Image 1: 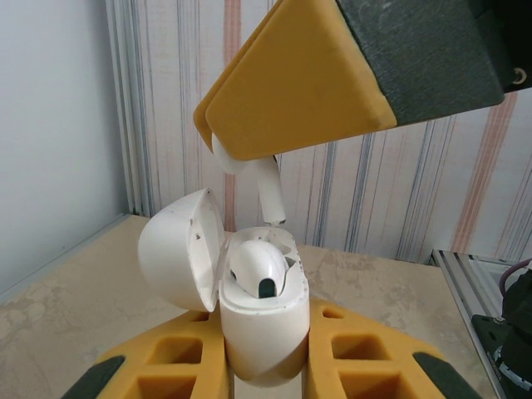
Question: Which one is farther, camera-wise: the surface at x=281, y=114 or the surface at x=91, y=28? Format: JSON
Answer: {"result": "surface at x=91, y=28"}

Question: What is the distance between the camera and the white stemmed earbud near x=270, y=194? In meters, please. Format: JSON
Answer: {"result_m": 0.087}

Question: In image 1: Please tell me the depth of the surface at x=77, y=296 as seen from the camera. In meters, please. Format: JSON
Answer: {"result_m": 0.528}

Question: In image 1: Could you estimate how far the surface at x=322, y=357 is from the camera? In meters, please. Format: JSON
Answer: {"result_m": 0.063}

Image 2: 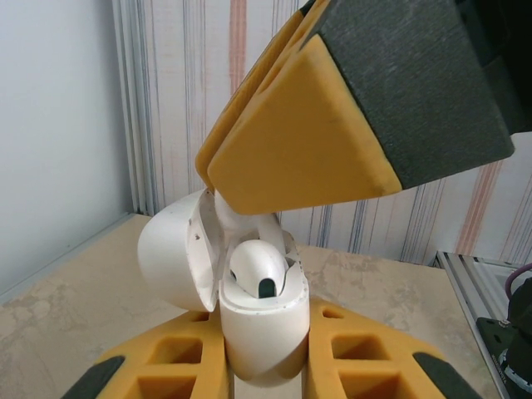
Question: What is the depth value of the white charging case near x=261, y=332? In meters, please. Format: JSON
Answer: {"result_m": 0.066}

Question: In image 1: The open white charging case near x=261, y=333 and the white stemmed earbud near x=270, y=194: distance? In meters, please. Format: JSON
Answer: {"result_m": 0.035}

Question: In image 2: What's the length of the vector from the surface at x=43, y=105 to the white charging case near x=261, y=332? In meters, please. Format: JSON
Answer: {"result_m": 0.723}

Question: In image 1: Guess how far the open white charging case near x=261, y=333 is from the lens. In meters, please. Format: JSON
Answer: {"result_m": 0.067}

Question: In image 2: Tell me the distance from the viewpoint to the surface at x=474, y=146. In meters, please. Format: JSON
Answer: {"result_m": 0.072}

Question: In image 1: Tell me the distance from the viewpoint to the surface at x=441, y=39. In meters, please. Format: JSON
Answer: {"result_m": 0.071}

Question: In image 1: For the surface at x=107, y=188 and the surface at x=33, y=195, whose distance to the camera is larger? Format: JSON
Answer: {"result": "surface at x=107, y=188"}

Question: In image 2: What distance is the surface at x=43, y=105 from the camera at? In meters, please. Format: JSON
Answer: {"result_m": 0.617}

